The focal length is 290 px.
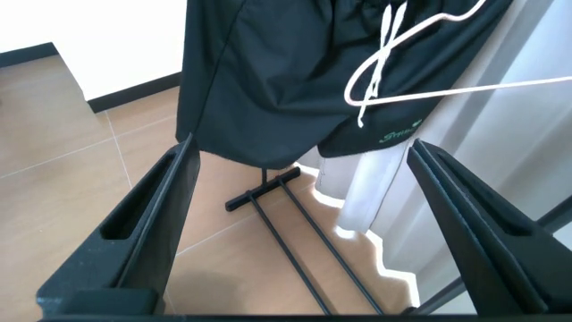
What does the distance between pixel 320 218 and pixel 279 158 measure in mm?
762

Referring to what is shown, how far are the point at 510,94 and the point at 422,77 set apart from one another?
18.0 centimetres

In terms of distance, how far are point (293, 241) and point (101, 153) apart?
1094 millimetres

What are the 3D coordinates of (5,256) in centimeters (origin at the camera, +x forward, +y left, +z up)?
(110.3, 110.0, -37.2)

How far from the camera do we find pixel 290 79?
1.639 feet

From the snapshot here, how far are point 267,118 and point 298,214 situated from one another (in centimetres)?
83.4

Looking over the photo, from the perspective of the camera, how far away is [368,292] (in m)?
1.100

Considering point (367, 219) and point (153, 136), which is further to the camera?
point (153, 136)

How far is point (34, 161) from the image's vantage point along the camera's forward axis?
1407 millimetres

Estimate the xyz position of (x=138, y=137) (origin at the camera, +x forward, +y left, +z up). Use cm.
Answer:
(157.0, 81.3, 13.4)

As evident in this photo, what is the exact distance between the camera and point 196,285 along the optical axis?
1109 mm

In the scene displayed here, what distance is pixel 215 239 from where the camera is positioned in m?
1.242

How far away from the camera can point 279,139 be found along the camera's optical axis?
610mm

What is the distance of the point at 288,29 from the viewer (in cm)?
45.2

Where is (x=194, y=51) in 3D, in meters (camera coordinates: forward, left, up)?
(0.501, 0.160, 0.194)

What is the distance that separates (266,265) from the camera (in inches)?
46.41

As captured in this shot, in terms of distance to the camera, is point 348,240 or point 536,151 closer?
point 536,151

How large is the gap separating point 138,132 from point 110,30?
54.8cm

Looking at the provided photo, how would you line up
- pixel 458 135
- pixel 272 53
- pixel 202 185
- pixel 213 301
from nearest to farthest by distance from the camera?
pixel 272 53 < pixel 458 135 < pixel 213 301 < pixel 202 185

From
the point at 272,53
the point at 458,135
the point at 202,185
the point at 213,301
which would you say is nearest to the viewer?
the point at 272,53

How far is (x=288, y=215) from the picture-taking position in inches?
52.62

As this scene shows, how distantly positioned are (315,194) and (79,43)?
4.683 feet

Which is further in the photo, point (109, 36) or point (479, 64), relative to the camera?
point (109, 36)
